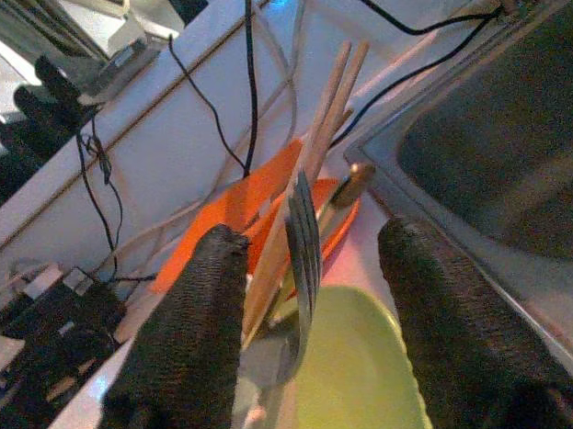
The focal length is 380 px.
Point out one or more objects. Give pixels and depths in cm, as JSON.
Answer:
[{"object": "fork", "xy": [304, 239], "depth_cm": 10.7}]

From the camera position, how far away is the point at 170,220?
542 mm

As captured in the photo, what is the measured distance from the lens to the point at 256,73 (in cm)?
47.1

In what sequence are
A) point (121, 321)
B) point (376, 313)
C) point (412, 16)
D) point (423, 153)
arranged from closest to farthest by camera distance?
point (376, 313) < point (423, 153) < point (412, 16) < point (121, 321)

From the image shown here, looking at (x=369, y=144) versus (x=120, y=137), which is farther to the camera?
(x=120, y=137)

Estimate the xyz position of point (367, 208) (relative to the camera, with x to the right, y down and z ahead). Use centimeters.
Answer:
(7.0, -0.5, 31.8)

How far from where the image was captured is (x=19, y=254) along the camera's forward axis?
1.899 feet

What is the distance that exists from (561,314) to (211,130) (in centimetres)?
43.8

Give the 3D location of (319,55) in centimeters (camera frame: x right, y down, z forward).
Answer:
(4.3, -20.4, 47.3)

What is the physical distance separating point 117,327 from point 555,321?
1.787 feet

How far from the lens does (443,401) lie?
0.07m

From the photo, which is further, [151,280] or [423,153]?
[151,280]

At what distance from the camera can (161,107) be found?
0.49 meters

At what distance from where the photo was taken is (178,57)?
45.5 cm

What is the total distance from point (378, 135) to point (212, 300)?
1.298 ft

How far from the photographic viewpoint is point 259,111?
481 mm

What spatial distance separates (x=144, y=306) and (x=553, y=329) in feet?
1.65

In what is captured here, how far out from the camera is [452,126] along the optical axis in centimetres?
41.0
